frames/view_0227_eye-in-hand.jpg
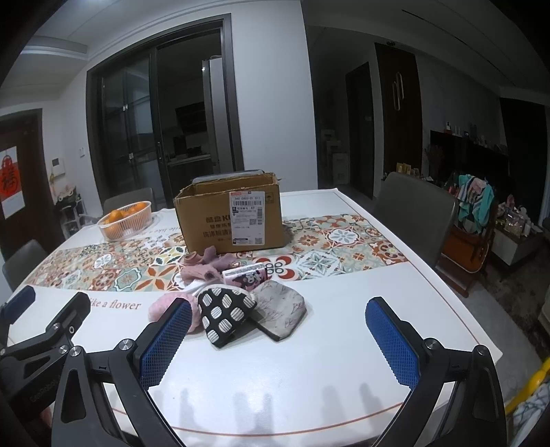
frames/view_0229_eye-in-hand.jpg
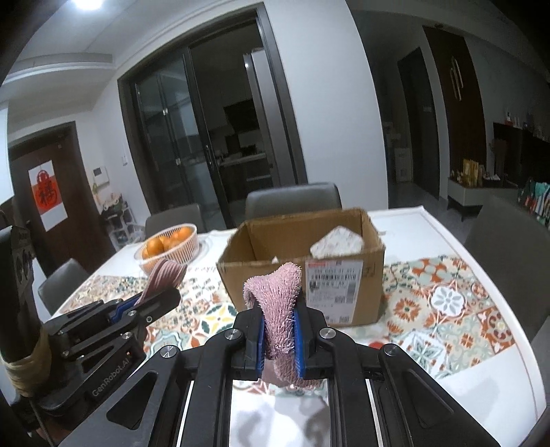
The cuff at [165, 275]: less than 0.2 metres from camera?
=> Yes
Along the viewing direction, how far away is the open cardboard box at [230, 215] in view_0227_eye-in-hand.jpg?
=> 0.45 metres.
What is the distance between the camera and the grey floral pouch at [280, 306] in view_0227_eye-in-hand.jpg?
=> It's about 0.32 metres away.
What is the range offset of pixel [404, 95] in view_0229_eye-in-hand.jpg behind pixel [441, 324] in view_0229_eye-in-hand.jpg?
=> by 2.15 metres
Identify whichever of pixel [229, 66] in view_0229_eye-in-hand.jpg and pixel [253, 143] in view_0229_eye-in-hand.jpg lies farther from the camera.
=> Pixel [253, 143] in view_0229_eye-in-hand.jpg lies farther out.
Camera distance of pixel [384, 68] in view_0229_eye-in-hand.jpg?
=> Close to 2.31 metres.
